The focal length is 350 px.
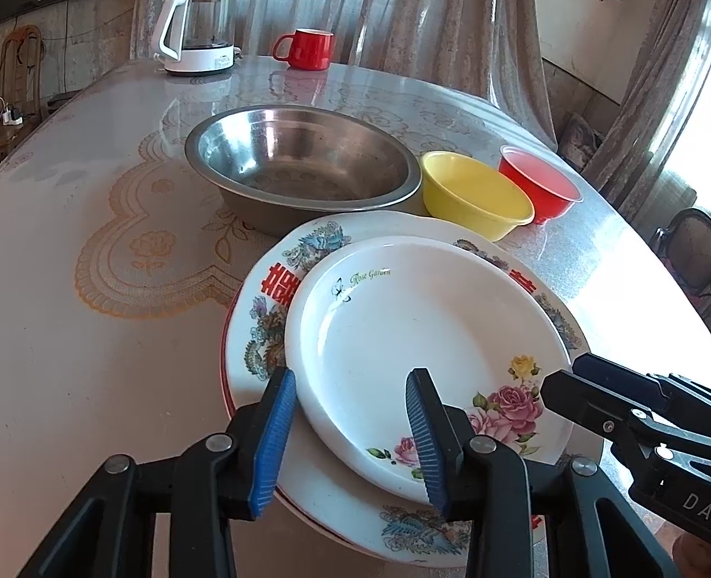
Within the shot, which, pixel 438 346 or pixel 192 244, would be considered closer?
pixel 438 346

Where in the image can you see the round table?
[41,343]

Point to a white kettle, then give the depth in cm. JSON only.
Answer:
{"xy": [197, 30], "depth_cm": 43.1}

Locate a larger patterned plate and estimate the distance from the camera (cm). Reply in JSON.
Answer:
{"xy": [274, 309], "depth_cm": 15.3}

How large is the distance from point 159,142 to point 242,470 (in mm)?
351

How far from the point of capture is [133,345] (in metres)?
0.156

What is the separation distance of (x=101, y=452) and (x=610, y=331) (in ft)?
1.271

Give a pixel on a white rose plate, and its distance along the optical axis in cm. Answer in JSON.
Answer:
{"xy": [427, 343], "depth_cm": 18.7}

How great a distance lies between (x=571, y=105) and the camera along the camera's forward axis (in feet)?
6.835

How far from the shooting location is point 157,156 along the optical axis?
0.283 metres

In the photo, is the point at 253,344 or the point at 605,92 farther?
the point at 605,92

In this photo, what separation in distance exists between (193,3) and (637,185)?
100.64 inches

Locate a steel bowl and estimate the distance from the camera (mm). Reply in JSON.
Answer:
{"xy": [302, 161], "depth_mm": 285}

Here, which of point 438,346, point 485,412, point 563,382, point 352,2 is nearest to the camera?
point 563,382

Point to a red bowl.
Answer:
[541,181]

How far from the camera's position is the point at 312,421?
0.391ft

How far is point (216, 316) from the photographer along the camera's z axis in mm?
183

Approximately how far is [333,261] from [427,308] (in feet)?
0.211

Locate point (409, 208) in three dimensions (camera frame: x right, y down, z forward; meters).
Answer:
(0.048, -0.072, 0.305)

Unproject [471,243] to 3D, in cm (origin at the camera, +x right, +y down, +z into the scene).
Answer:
(7.7, -3.0, 22.2)

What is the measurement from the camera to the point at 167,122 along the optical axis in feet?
1.105

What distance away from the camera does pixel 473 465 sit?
72 mm

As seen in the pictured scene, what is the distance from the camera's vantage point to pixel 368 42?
148.6 cm
